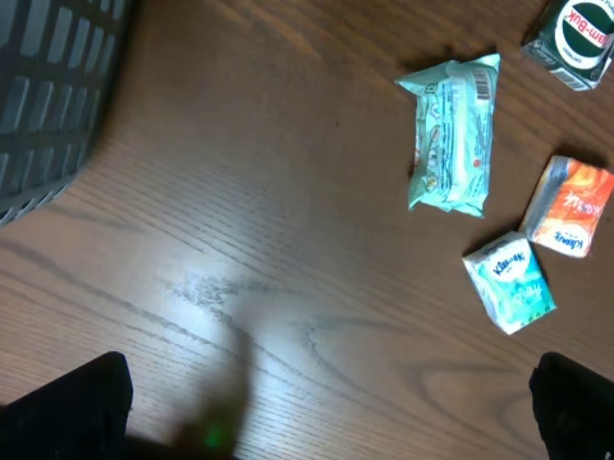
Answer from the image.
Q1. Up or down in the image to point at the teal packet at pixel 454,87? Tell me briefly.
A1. In the picture, up.

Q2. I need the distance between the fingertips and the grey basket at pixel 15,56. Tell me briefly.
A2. 18.1 cm in a straight line.

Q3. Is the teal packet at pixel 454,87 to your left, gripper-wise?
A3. no

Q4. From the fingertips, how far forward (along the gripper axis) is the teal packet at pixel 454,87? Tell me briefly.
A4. Roughly 24.5 cm ahead of the tips.

